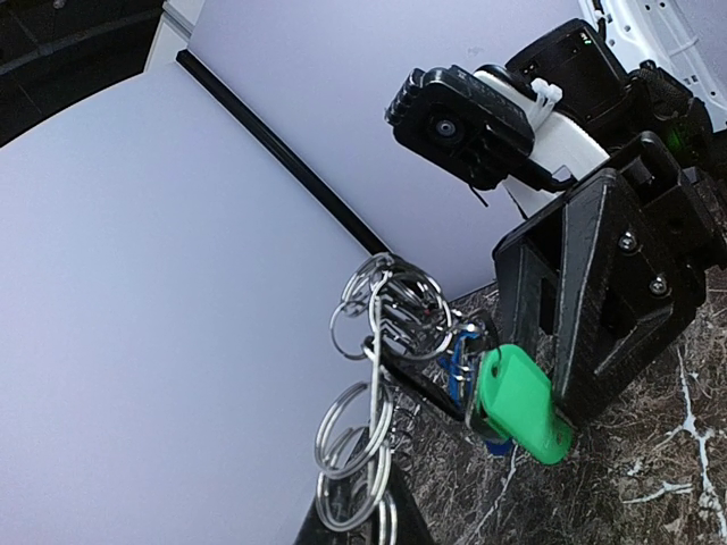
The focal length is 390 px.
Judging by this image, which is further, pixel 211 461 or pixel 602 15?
pixel 211 461

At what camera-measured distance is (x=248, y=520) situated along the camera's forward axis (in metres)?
0.574

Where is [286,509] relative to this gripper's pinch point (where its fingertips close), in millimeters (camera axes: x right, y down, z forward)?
(-127, 378, 529)

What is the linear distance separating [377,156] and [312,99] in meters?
0.194

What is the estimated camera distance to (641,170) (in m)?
0.116

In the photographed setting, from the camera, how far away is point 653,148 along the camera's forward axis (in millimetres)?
108

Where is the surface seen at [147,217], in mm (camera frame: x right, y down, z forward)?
(-404, -111, 683)

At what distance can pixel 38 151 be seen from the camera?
576 millimetres

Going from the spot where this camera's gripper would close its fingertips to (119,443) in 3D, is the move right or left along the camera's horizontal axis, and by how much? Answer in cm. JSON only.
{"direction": "left", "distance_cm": 38.1}

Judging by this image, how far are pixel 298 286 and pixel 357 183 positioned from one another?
0.932 ft

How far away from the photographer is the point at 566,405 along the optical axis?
0.090m

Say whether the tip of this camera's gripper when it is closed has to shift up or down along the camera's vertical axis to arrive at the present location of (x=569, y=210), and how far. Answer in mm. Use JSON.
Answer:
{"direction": "up", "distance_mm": 77}

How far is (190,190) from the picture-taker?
0.760 meters

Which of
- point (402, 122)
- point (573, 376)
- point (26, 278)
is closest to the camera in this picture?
point (573, 376)

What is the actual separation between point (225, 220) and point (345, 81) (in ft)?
1.265

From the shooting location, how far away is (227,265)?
75.2 cm

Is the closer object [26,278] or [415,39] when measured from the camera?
[26,278]

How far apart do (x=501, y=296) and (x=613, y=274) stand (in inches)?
1.78

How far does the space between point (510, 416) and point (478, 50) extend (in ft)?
2.207

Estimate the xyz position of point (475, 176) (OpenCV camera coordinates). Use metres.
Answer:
(0.049, -0.039, 0.148)

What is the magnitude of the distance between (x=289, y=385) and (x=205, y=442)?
201 millimetres

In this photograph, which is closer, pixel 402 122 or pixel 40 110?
pixel 402 122

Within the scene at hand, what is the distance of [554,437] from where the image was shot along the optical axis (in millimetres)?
94

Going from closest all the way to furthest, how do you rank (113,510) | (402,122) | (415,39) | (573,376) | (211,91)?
(573,376) < (402,122) < (113,510) < (415,39) < (211,91)

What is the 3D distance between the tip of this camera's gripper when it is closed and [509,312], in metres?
0.079

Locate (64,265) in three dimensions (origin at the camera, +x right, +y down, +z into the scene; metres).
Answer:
(-0.510, -0.016, 0.555)

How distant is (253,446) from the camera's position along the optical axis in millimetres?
640
